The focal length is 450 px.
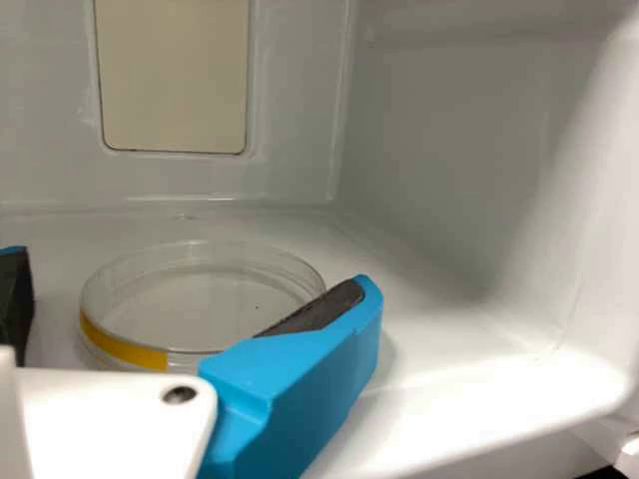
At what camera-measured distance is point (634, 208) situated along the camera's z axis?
0.435 feet
